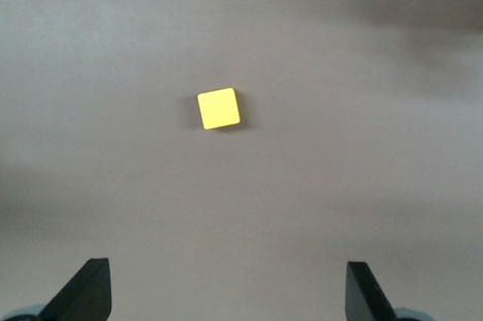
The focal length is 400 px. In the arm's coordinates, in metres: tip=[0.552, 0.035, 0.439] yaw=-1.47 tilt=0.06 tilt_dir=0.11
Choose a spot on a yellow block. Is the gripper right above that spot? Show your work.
Yellow block: pixel (218, 104)
Spot straight below the gripper: (249, 147)
Gap right in the image ≈ -0.042 m
Gap up in the image ≈ 0.067 m
Image right, in the arm's axes = (cos(yaw), sin(yaw)) = (cos(-1.47), sin(-1.47)) = (0.101, -0.995)
Image up, in the arm's axes = (-sin(yaw), cos(yaw)) = (0.995, 0.101)
Move = gap right × image right + gap up × image up = -0.042 × (0.101, -0.995) + 0.067 × (0.995, 0.101) = (0.062, 0.049) m
Goal = tip + move = (0.552, 0.035) + (0.062, 0.049) = (0.614, 0.084) m
Length of the move = √(0.062² + 0.049²) = 0.079 m
Lined up (within 0.02 m)? 0.079 ≥ 0.02, so no
